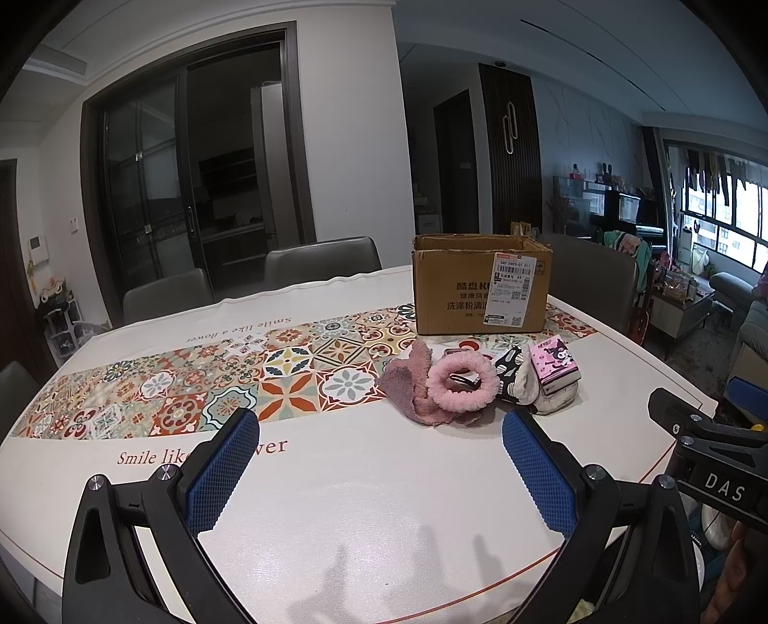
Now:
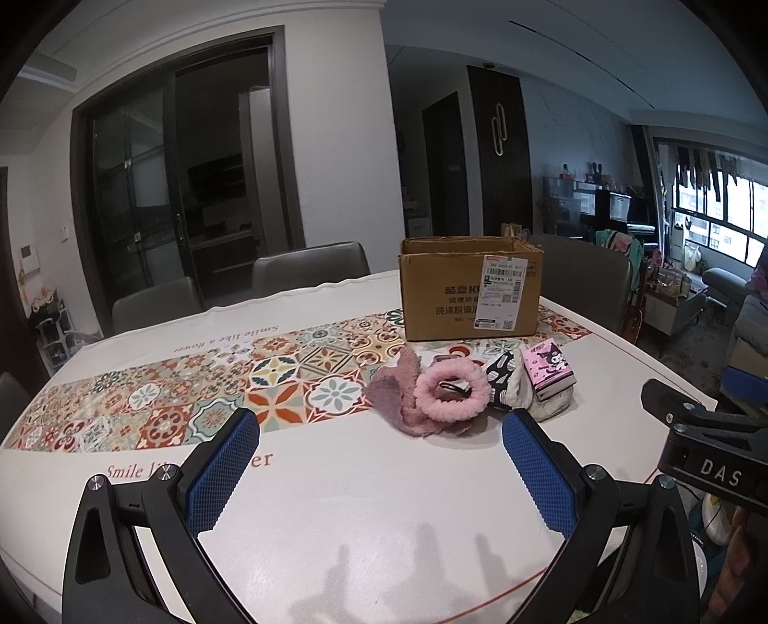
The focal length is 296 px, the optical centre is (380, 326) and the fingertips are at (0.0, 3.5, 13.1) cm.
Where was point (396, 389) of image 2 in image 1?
[408, 380]
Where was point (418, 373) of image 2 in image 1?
[429, 365]
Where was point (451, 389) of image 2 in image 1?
[461, 381]
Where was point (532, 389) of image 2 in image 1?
[538, 383]
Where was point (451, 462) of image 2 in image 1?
[459, 453]
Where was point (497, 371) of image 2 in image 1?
[505, 365]
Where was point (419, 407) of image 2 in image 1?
[430, 397]
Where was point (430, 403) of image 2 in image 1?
[441, 394]
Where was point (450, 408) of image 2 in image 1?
[460, 398]
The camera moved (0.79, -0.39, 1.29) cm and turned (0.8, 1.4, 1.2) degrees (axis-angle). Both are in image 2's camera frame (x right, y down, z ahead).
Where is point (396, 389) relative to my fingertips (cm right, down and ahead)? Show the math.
Same point in image 1: (408, 380)
Lens distortion: small
Corrected for the turn = (408, 380) rotated by (-0.8, -1.4, -1.2) degrees = (402, 384)
Shift in x = 402 - 396 = 6 px, too small to triangulate
Estimated depth ~ 33.7 cm
Right of the camera = (x - centre x) * depth / focal length = (396 - 380) * 33.7 / 296 = 1.8 cm
Down from the camera = (y - centre y) * depth / focal length = (389 - 326) * 33.7 / 296 = 7.2 cm
Offset = (right, down, depth) - fingertips = (1.8, 7.2, 33.7) - (0.0, 3.5, 13.1) = (1.8, 3.7, 20.6) cm
If I closed now, would that point be between the fingertips? no
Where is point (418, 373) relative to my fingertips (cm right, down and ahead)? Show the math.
Same point in image 1: (429, 365)
Lens distortion: small
Corrected for the turn = (429, 365) rotated by (-0.8, -1.4, -1.2) degrees = (423, 368)
Shift in x = 423 - 418 = 5 px, too small to triangulate
Estimated depth ~ 37.4 cm
Right of the camera = (x - centre x) * depth / focal length = (418 - 380) * 37.4 / 296 = 4.8 cm
Down from the camera = (y - centre y) * depth / focal length = (373 - 326) * 37.4 / 296 = 5.9 cm
Offset = (right, down, depth) - fingertips = (4.8, 5.9, 37.4) - (0.0, 3.5, 13.1) = (4.8, 2.4, 24.3) cm
If I closed now, would that point be between the fingertips? no
